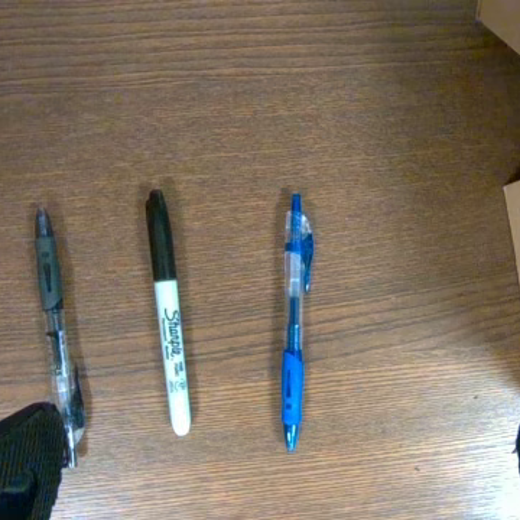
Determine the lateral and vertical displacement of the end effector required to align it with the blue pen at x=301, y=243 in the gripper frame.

It's 1 millimetre right and 35 millimetres down.

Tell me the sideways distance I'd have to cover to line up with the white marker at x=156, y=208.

79 millimetres left.

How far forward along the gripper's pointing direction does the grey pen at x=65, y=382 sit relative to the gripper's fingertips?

Roughly 132 millimetres.

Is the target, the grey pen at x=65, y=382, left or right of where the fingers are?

Left.

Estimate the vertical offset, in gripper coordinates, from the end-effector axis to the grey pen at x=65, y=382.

You'd move 102 millimetres down.

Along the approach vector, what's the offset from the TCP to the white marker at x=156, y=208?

Roughly 175 millimetres.

